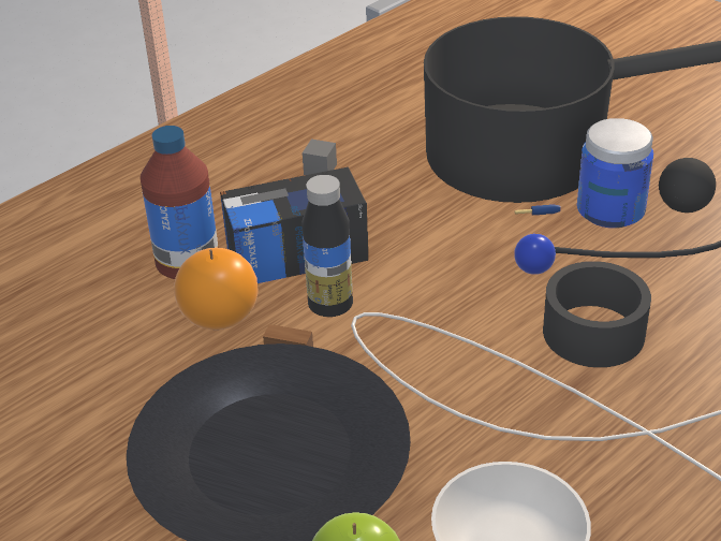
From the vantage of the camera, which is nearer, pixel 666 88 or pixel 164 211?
pixel 164 211

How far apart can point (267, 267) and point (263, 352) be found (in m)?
0.121

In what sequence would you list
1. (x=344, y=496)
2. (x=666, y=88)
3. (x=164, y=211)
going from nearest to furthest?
(x=344, y=496) < (x=164, y=211) < (x=666, y=88)

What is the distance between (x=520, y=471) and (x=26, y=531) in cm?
40.2

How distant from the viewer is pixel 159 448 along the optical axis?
3.399 ft

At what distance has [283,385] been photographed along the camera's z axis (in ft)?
3.598

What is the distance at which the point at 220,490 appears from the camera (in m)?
1.009

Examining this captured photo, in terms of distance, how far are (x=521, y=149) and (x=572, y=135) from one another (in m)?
0.054

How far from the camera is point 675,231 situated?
1262 millimetres

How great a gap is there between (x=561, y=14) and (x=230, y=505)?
0.904m

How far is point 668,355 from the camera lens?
112.1cm

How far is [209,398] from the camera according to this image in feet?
3.558

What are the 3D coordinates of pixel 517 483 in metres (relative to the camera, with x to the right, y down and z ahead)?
(0.126, 0.171, 0.991)

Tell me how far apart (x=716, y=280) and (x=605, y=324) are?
177 mm

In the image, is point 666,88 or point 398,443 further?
point 666,88

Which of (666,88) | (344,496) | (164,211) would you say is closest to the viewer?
(344,496)

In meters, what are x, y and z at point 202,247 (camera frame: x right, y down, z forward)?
(-0.157, -0.023, 1.212)

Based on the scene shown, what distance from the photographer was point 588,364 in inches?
43.76

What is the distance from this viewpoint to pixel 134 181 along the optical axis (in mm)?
1364

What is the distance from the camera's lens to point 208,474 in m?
1.022

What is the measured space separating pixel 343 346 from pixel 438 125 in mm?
293

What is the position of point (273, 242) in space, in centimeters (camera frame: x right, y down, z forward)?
(-8.5, -2.8, 119.2)
